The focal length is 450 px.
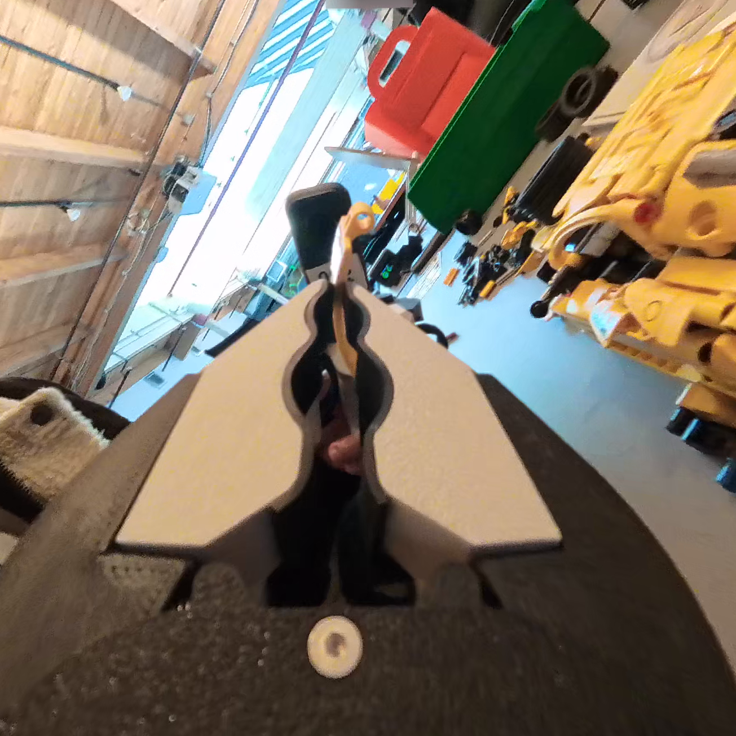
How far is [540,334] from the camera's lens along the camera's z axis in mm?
285

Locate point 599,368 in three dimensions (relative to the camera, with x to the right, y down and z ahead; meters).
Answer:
(0.106, -0.001, 0.217)

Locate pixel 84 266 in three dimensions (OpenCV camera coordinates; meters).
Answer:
(-2.995, -1.085, 4.569)

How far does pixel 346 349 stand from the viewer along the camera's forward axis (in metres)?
0.144

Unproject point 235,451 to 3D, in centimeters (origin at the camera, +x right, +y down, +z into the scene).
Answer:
(-2.3, 1.4, 7.8)

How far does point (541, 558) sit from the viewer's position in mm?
66

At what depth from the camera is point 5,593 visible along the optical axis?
2.29 inches

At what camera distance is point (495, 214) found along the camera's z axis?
554 mm

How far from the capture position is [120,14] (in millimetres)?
3378

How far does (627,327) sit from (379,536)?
11.1 cm

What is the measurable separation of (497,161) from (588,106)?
0.159 meters

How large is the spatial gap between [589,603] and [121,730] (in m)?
0.054

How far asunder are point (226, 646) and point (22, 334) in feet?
18.935

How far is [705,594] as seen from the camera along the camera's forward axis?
5.03 inches

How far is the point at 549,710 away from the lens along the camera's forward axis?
49 mm

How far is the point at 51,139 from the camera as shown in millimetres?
3394
